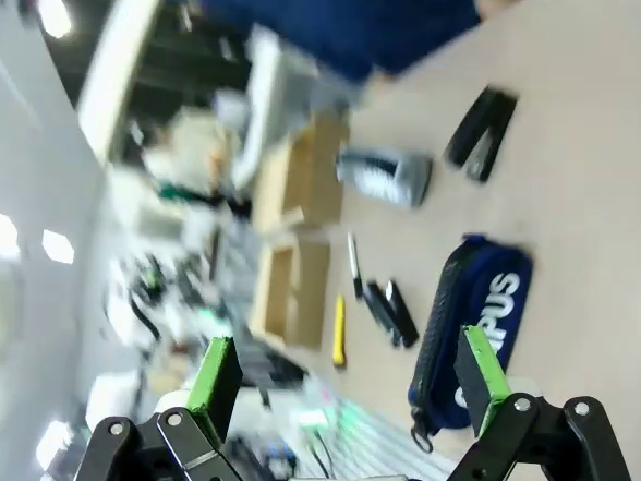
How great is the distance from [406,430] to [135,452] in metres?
0.523

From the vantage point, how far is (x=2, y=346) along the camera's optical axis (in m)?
2.433

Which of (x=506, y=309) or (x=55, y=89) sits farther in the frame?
(x=55, y=89)

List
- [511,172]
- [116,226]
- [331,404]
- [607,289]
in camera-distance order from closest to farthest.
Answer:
1. [607,289]
2. [511,172]
3. [331,404]
4. [116,226]

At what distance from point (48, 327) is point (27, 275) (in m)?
1.016

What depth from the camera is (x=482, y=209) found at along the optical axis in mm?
473

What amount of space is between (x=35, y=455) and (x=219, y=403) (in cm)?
476.1

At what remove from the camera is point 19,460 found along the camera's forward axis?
2539mm

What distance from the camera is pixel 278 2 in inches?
24.76

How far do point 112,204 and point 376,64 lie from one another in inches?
247.17

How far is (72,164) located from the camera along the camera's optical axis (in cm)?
412.2

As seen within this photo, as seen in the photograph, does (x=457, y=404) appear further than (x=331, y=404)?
No

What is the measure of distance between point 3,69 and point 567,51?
312.6 centimetres

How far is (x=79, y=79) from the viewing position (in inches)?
217.79

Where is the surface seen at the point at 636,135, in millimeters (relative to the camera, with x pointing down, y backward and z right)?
(-98, -279, 295)

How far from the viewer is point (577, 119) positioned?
347 mm

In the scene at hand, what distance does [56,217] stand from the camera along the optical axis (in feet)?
12.469

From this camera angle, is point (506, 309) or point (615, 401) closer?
point (615, 401)

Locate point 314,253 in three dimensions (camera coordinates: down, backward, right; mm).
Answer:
(29, -880, -13)

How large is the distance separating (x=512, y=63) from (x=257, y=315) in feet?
2.855

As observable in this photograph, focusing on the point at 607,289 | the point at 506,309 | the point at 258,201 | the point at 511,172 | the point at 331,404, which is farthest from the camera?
the point at 258,201

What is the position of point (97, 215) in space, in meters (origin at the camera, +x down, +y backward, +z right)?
(-0.408, -5.776, -3.631)

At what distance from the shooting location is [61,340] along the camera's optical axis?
4275 millimetres
